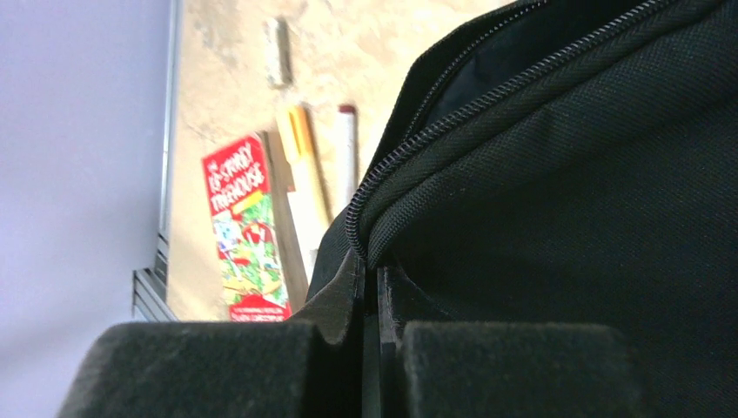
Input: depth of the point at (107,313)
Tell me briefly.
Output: From the viewpoint of this photo, the point at (107,313) is 61.3 centimeters away.
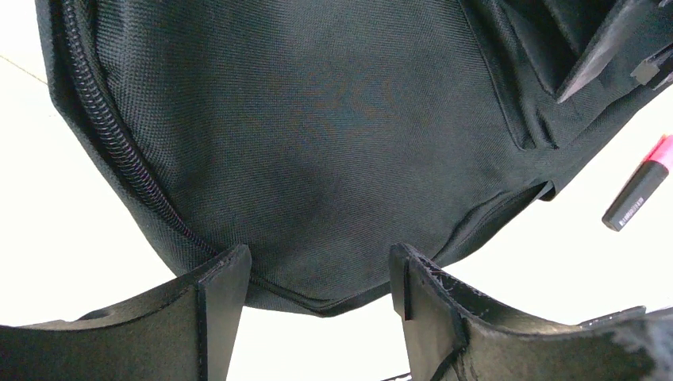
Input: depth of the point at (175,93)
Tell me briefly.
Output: From the viewpoint of this photo, the point at (175,93) is 11.4 centimeters away.
